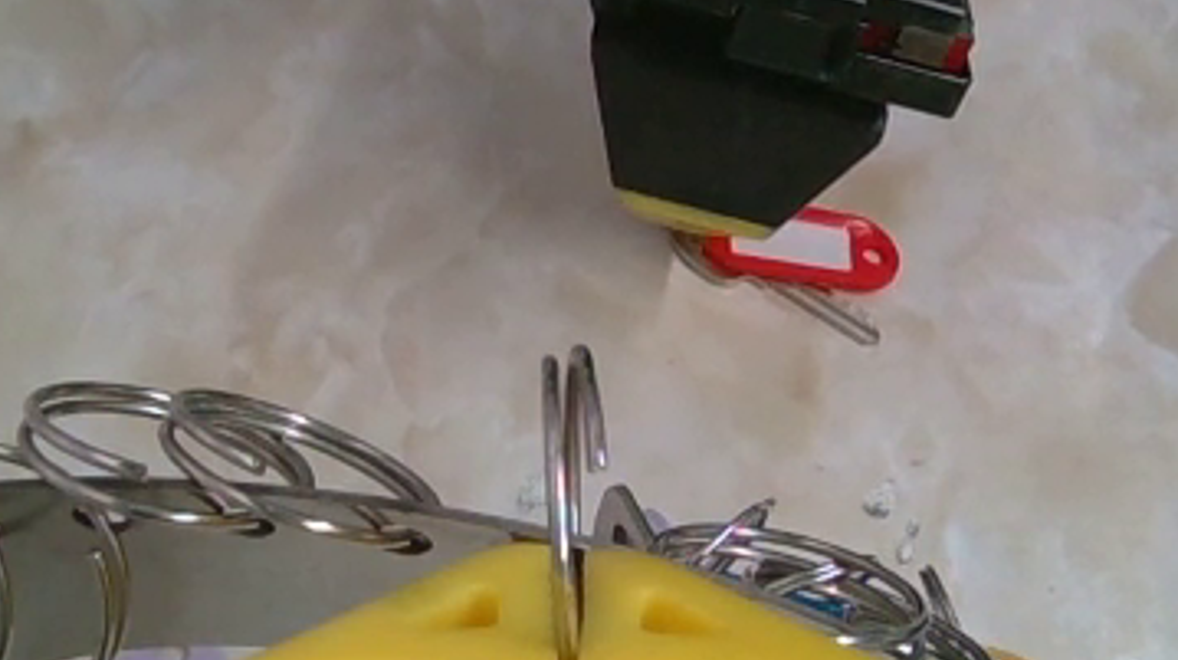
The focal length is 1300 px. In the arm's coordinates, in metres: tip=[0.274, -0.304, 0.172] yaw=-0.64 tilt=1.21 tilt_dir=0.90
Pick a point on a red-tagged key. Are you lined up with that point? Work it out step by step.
Red-tagged key: at (825, 251)
Spot straight below the gripper: below the image
Gap right in the image ≈ 0.073 m
Gap up in the image ≈ 0.153 m
Image right, in the arm's axes = (cos(yaw), sin(yaw)) = (cos(-0.64), sin(-0.64)) = (0.802, -0.597)
Image up, in the arm's axes = (-sin(yaw), cos(yaw)) = (0.597, 0.802)
Move = gap right × image right + gap up × image up = 0.073 × (0.802, -0.597) + 0.153 × (0.597, 0.802) = (0.150, 0.079) m
Goal = tip + move = (0.274, -0.304) + (0.150, 0.079) = (0.424, -0.225) m
Distance to move = √(0.150² + 0.079²) = 0.170 m
Lined up (within 0.02 m)? 0.170 ≥ 0.02, so no
